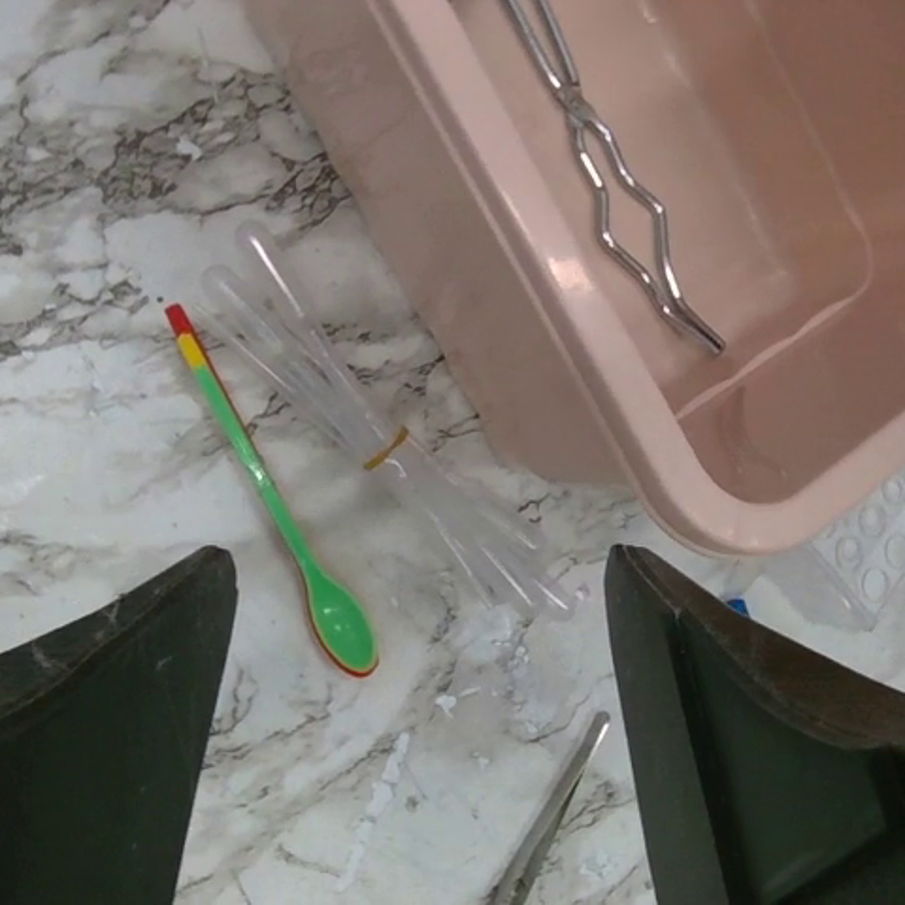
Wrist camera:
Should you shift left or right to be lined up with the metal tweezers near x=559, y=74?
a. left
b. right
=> b. right
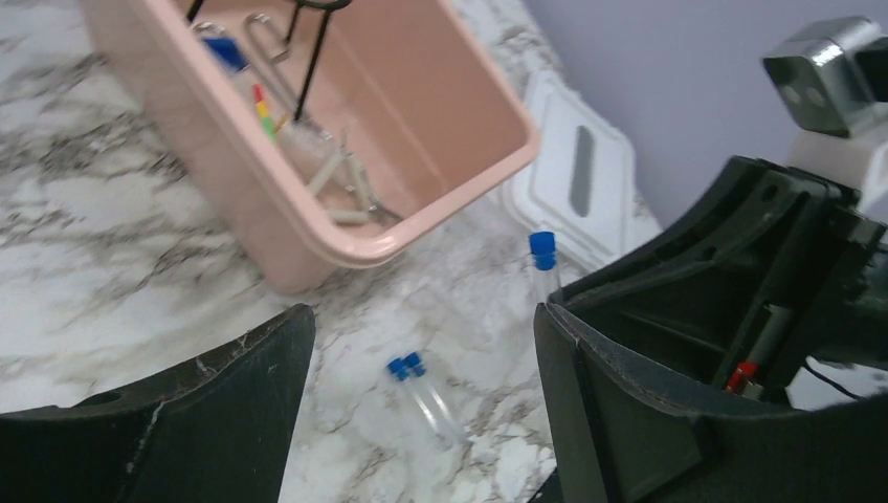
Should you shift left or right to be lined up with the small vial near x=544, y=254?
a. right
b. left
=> a. right
